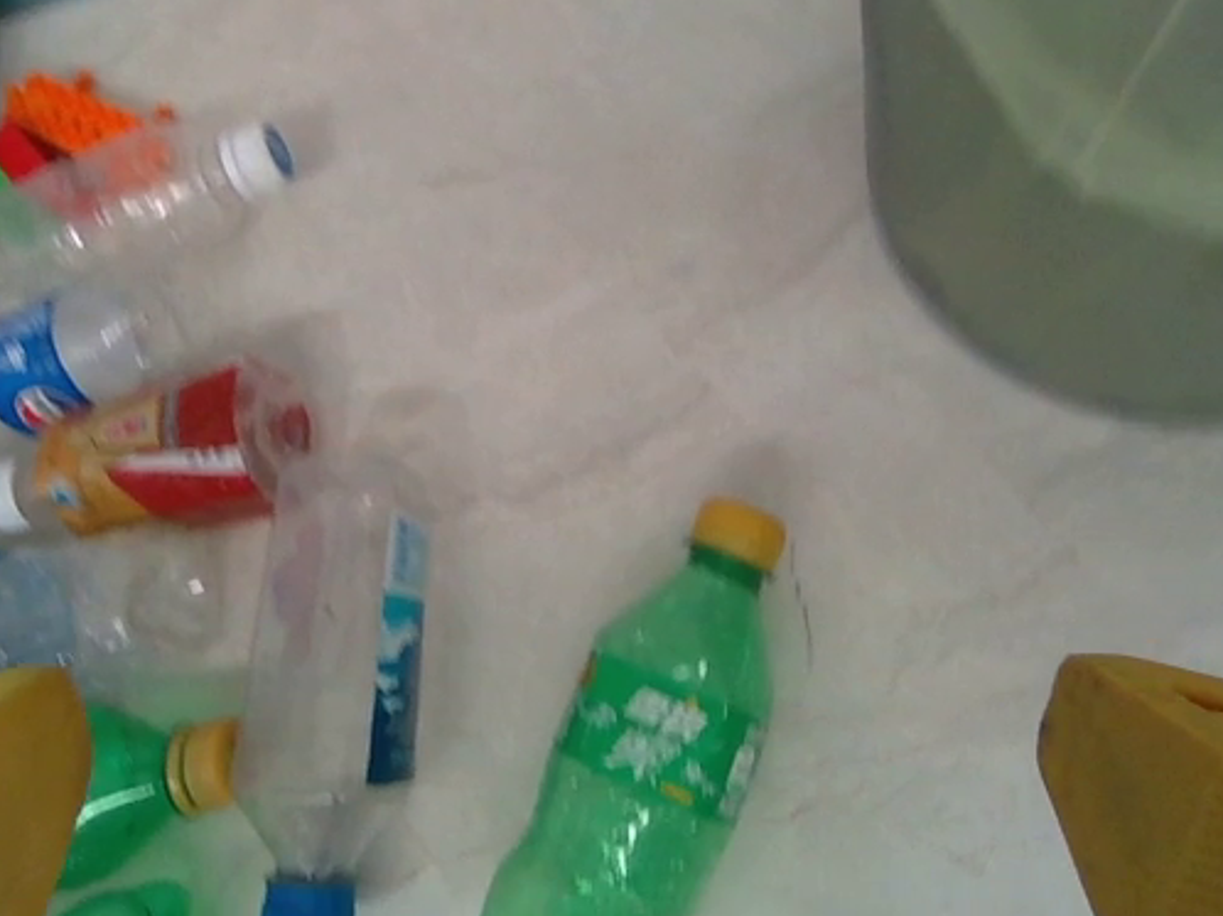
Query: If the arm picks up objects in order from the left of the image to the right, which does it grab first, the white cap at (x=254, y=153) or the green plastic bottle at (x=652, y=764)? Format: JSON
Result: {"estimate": "the white cap"}
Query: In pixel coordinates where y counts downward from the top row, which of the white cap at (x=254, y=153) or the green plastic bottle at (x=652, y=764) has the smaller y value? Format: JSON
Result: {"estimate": "the white cap"}
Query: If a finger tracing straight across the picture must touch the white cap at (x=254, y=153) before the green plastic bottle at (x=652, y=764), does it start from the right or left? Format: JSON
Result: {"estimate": "left"}
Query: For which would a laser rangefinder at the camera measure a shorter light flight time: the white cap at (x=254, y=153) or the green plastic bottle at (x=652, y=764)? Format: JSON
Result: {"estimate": "the green plastic bottle"}
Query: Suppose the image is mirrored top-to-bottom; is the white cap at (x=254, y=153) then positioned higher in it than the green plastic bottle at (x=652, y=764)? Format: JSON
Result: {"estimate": "no"}
